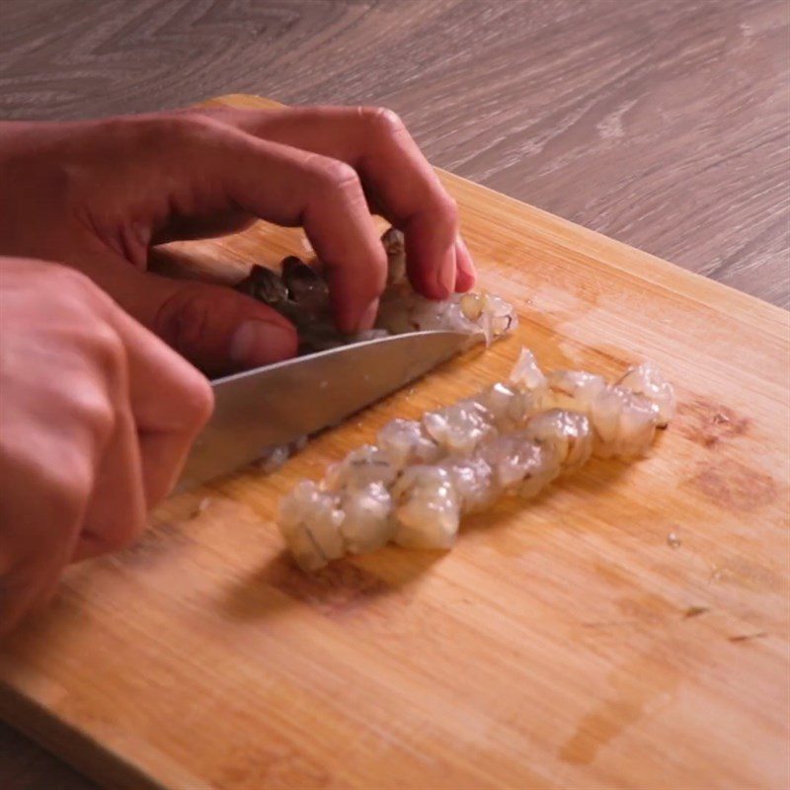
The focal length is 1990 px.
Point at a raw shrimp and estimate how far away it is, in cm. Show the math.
Position in the image: (473, 459)
Edge pixels: (283, 533), (666, 382)
Apparent span = sqrt((666 - 283)^2 + (533 - 382)^2) = 412 px
Physical span ≈ 11.4 cm
Depth = focal length * physical span / apparent span = 1990 * 11.4 / 412 = 55.1 cm
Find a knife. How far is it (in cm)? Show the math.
Position in the image: (306, 396)
Edge pixels: (176, 487), (464, 333)
Apparent span = sqrt((464 - 176)^2 + (487 - 333)^2) = 327 px
Physical span ≈ 9.2 cm
Depth = focal length * physical span / apparent span = 1990 * 9.2 / 327 = 56.0 cm
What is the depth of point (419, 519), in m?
0.528
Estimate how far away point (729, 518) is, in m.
0.551
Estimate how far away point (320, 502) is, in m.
0.527
